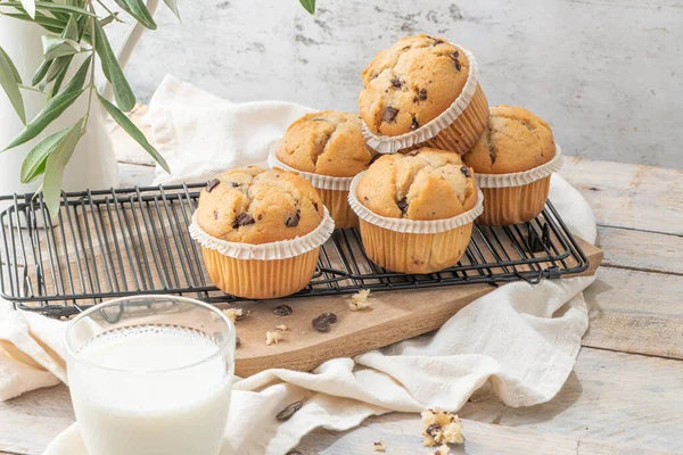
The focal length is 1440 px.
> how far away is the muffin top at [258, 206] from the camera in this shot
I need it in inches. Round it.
Somewhere near 30 inches.
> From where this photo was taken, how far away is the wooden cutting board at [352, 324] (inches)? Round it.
I'd estimate 30 inches.
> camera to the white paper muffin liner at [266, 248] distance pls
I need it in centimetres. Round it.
76 centimetres or so.
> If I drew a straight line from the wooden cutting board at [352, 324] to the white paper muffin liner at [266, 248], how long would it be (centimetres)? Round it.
Estimated: 6 centimetres.
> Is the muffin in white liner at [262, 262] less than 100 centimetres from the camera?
yes
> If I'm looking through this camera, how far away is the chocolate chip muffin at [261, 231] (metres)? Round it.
I'd say 0.76 metres.
